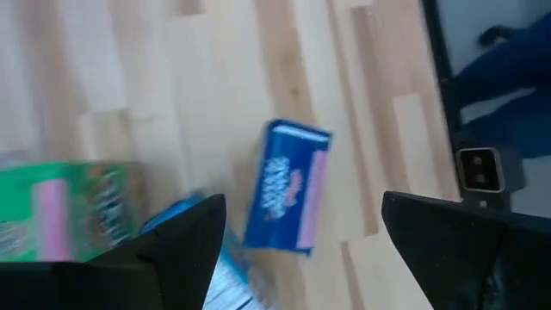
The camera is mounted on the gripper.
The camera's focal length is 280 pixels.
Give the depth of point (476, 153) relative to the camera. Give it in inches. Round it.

11 in

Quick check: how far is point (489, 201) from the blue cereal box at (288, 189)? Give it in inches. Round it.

9 in

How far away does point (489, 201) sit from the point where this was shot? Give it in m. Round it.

0.27 m

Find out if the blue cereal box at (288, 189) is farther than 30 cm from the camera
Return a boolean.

false

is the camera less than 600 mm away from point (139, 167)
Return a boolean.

true

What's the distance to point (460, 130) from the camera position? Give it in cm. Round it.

31 cm

